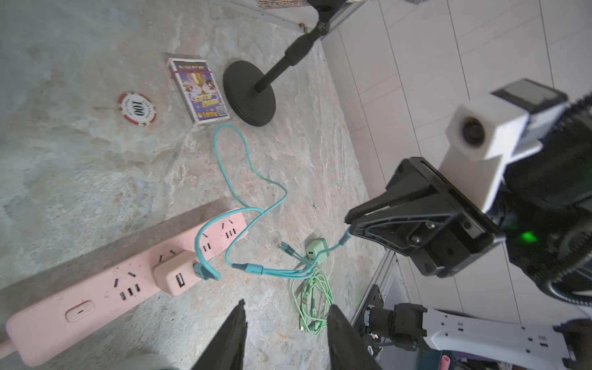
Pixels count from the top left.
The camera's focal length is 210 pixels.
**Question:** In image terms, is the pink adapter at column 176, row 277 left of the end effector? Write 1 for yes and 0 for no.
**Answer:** 1

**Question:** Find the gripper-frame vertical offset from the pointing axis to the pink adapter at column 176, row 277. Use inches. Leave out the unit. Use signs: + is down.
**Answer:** 2.6

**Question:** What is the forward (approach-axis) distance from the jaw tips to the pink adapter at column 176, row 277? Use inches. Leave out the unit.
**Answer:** 3.1

